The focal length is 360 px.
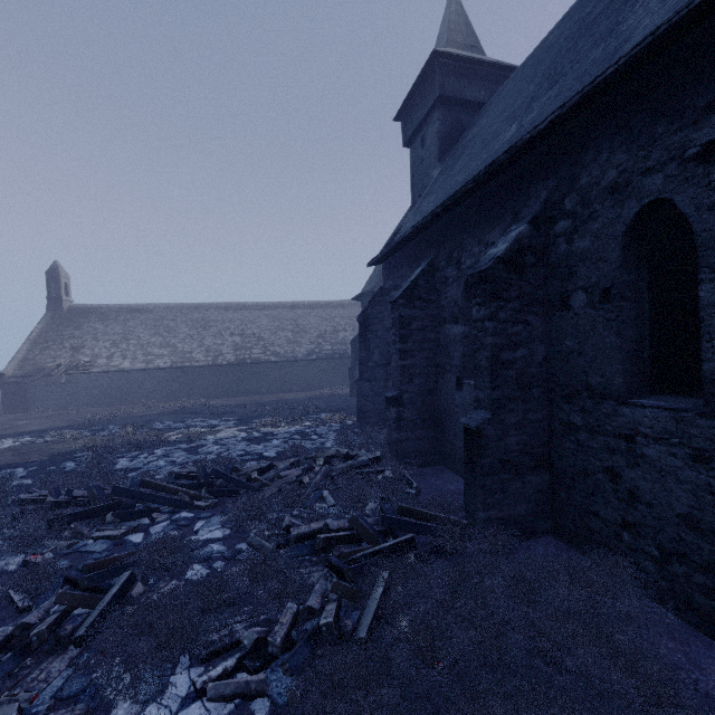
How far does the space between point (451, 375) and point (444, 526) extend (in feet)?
14.8

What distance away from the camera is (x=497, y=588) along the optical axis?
487 cm

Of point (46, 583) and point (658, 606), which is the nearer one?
point (658, 606)

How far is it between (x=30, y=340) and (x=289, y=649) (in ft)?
122

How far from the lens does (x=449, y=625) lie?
432 cm

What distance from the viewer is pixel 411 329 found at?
10539mm

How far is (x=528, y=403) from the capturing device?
6.51 metres

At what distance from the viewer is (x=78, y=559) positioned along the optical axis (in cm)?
671

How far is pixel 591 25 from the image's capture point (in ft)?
24.0

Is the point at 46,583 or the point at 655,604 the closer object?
the point at 655,604

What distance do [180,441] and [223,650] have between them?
1262cm

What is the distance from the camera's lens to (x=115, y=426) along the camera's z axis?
19.7 m

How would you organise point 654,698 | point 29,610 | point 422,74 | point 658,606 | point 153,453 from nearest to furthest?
point 654,698 < point 658,606 < point 29,610 < point 153,453 < point 422,74

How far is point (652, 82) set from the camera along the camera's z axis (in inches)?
180

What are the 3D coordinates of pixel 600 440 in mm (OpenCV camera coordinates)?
(3781, 1295, 5562)

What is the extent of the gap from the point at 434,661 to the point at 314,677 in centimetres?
134

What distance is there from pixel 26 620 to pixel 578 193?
983 cm

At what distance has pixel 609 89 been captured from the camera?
5.05m

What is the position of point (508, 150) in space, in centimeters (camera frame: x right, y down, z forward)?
(276, -378, 652)

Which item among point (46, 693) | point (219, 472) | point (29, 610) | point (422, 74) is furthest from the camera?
point (422, 74)

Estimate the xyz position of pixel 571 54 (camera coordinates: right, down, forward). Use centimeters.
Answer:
(442, -626, 738)

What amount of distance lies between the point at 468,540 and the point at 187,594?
15.1 ft

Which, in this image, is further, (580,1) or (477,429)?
(580,1)
